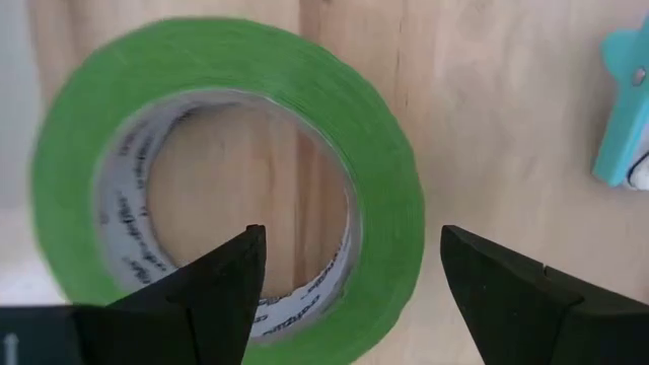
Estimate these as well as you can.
Lining my fingers up with the blue stapler remover at pixel (621,168) takes a sideways move of eight centimetres to the right.
The gap from the gripper tips to the green tape roll at pixel (186,64) is around seven centimetres.
